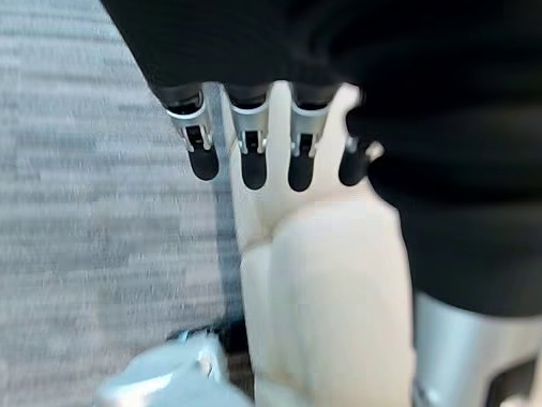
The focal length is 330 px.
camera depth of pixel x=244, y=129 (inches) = 7
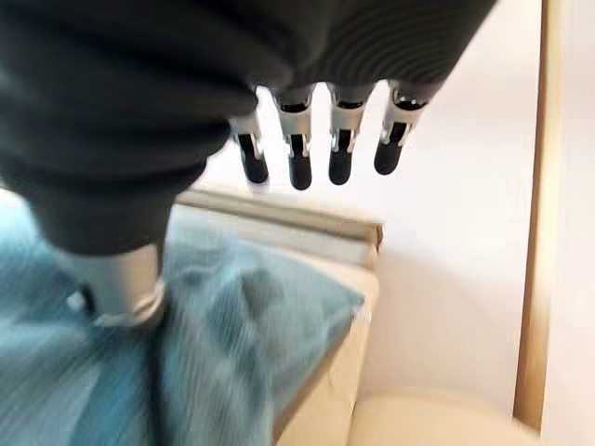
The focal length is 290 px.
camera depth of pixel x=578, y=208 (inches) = 23
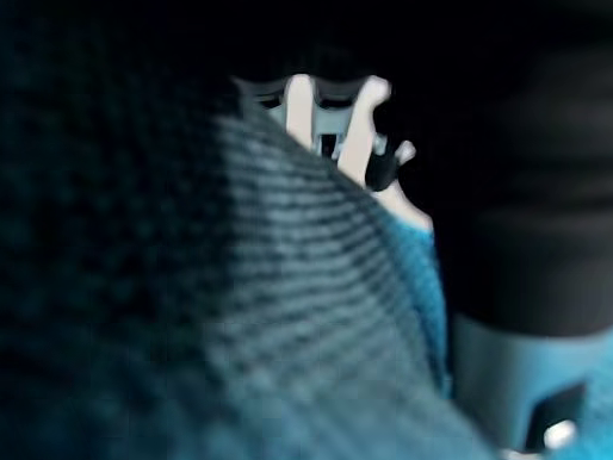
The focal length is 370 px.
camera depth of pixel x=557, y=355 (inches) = 3
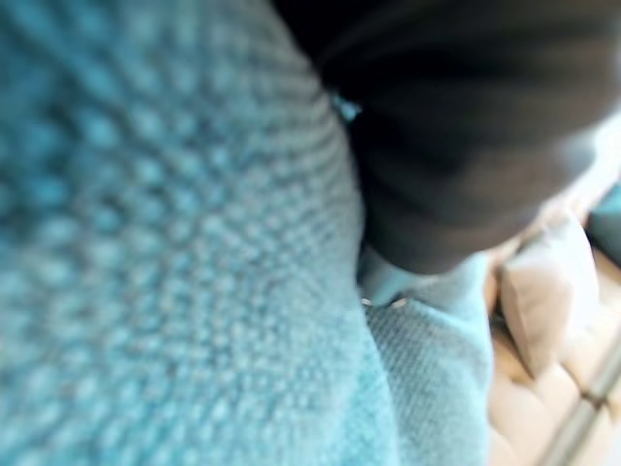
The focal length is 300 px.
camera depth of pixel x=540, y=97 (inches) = 2
